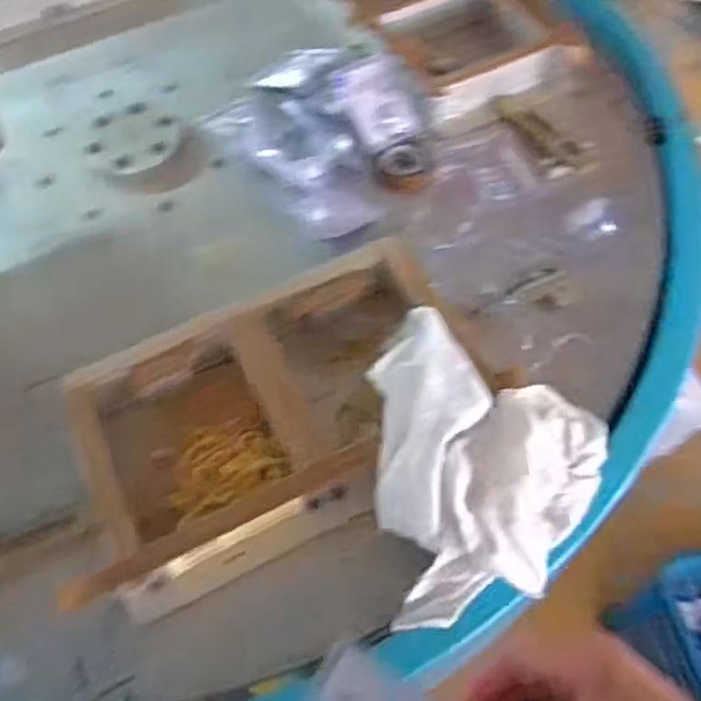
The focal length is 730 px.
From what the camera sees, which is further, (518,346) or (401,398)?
(518,346)

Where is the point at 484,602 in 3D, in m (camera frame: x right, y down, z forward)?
(0.099, 0.188, 0.561)

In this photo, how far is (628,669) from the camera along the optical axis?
337 mm

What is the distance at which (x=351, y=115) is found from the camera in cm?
80.0

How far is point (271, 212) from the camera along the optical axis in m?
0.810

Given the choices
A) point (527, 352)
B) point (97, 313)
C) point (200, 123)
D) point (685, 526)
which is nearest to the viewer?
point (527, 352)

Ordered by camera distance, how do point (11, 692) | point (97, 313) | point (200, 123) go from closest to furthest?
point (11, 692)
point (97, 313)
point (200, 123)

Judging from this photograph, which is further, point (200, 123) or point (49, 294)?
point (200, 123)

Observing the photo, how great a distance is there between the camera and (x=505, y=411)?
0.577m

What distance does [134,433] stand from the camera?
0.613m

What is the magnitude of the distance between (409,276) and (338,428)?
15.1 centimetres

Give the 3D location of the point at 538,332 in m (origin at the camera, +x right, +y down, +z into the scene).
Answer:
(0.174, -0.017, 0.687)

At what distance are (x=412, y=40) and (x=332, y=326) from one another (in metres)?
0.406

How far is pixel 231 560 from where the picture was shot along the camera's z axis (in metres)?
0.589

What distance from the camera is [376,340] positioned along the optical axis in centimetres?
66.3

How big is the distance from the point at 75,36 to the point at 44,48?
0.053 meters

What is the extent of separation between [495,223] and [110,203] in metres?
0.418

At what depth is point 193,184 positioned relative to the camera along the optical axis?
80.3 centimetres

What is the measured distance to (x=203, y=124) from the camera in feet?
2.708

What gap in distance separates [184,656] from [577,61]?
760 millimetres

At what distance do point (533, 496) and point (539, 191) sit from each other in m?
0.364

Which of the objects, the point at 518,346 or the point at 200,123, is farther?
the point at 200,123

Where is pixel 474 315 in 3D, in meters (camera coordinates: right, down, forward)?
(0.118, -0.034, 0.703)
